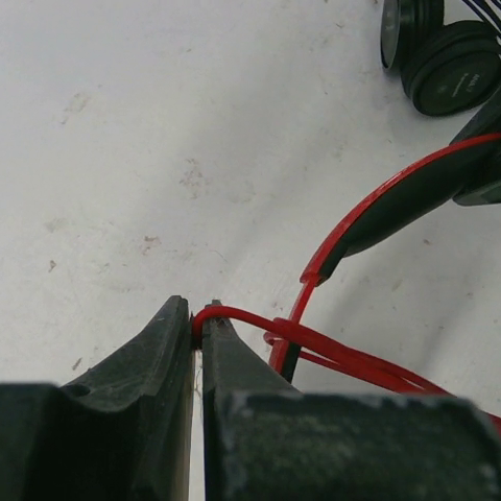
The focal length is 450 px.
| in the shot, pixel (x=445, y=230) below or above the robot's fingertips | above |
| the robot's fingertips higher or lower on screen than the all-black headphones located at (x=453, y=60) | lower |
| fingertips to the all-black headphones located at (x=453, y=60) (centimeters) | 29 |
